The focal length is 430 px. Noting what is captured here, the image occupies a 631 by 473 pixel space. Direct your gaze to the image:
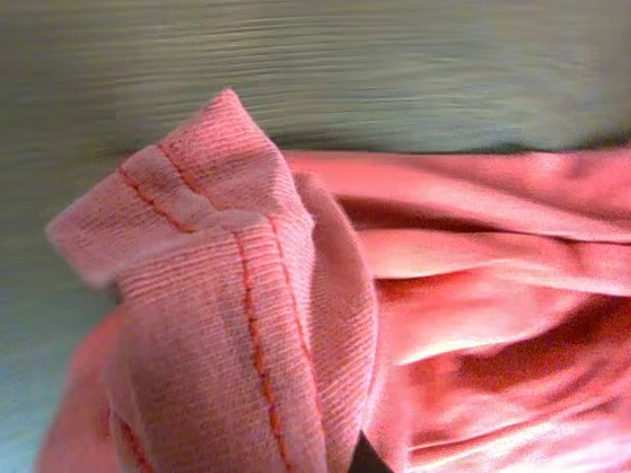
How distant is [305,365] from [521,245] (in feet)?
0.564

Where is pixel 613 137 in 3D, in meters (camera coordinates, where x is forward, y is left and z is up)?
(0.230, -0.153, 0.051)

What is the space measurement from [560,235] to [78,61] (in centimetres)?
23.5

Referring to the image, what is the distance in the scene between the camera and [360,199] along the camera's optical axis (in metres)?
0.181

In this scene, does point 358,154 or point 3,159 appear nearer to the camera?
point 3,159

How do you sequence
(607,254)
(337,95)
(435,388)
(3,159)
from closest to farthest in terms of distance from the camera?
(3,159), (337,95), (435,388), (607,254)

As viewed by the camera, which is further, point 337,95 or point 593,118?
point 593,118

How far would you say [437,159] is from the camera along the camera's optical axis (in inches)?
7.78

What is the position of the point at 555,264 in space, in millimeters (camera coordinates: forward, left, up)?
(225, -121, -14)

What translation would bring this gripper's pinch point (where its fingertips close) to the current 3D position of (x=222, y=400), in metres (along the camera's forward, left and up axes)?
(-0.018, 0.009, 0.004)

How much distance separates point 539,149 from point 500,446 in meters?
0.152

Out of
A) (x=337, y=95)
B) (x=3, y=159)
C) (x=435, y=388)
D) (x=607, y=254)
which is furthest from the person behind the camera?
(x=607, y=254)

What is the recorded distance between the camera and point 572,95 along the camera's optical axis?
0.217m

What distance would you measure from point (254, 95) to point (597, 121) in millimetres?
177

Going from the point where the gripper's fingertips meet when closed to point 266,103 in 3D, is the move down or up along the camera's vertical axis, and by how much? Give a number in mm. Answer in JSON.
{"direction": "up", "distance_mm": 87}

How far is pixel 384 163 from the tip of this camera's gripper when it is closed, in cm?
11.8

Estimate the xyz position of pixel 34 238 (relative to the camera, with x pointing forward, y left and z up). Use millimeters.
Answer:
(148, 103, -1)

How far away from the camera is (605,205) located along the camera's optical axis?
23.6cm

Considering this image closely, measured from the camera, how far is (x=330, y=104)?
177mm

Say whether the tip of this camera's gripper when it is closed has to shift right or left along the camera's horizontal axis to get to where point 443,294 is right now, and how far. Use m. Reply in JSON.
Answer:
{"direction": "right", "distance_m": 0.068}

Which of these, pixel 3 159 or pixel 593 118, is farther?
pixel 593 118

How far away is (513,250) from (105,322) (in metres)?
0.187

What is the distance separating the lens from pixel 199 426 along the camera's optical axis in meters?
0.076

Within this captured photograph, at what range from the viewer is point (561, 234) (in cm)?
22.7

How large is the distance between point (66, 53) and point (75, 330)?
102 millimetres

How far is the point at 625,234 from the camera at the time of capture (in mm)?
240

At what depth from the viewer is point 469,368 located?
0.220m
